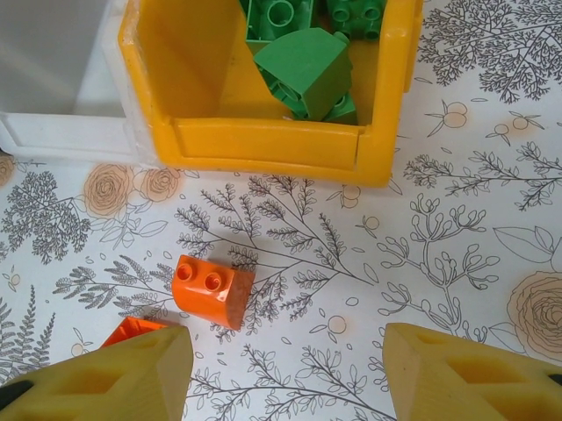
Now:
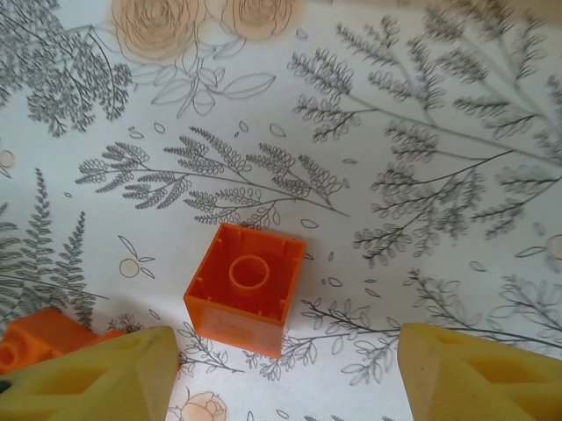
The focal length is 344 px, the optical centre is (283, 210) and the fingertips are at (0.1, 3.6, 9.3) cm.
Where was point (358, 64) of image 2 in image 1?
[212, 212]
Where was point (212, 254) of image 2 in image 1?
[113, 337]
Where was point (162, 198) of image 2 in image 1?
[100, 301]
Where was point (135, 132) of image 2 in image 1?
[89, 259]
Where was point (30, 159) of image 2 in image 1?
[29, 279]
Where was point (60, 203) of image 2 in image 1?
[41, 307]
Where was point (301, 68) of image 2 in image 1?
[181, 216]
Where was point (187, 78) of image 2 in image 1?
[120, 225]
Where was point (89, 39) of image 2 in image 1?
[70, 205]
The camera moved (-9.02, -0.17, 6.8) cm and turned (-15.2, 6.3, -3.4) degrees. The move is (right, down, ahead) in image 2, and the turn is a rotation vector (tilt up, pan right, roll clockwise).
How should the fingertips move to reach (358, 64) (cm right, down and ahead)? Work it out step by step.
Same point in image 1: (212, 212)
Lens distortion: small
Without the rotation = (212, 212) rotated by (15.2, -6.3, 3.4) degrees = (171, 111)
Disparity in x = 171 - 358 = -187 px
Pixels from centre = 171 - 283 = -112 px
Depth = (focal length × move right - pixels from centre × move ahead) / disparity = (344 × (-9.02) - (-112) × 6.8) / (-187) = (-3102.88 - (-761.6)) / (-187) = -2341.28 / (-187) = 12.5 cm
Right of the camera = (x - centre x) × depth / focal length = (358 - 283) × 12.5 / 344 = 2.7 cm
Down from the camera = (y - centre y) × depth / focal length = (64 - 210) × 12.5 / 344 = -5.3 cm
Offset = (right, down, depth) - fingertips = (2.7, -5.3, 12.5) - (0.1, 3.6, 9.3) = (2.6, -8.9, 3.2) cm
Between the fingers? no
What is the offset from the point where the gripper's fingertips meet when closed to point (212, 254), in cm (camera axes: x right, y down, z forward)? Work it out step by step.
Same point in image 1: (113, 337)
Lens distortion: small
Without the rotation = (113, 337) rotated by (15.2, -6.3, 3.4) degrees = (70, 234)
Disparity in x = 70 - 212 = -142 px
Pixels from centre = 70 - 283 = -213 px
Depth = (focal length × move right - pixels from centre × move ahead) / disparity = (344 × (-9.02) - (-213) × 6.8) / (-142) = (-3102.88 - (-1448.4)) / (-142) = -1654.48 / (-142) = 11.7 cm
Right of the camera = (x - centre x) × depth / focal length = (212 - 283) × 11.7 / 344 = -2.4 cm
Down from the camera = (y - centre y) × depth / focal length = (254 - 210) × 11.7 / 344 = 1.5 cm
Offset = (right, down, depth) - fingertips = (-2.4, 1.5, 11.7) - (0.1, 3.6, 9.3) = (-2.5, -2.1, 2.4) cm
Between the fingers? no
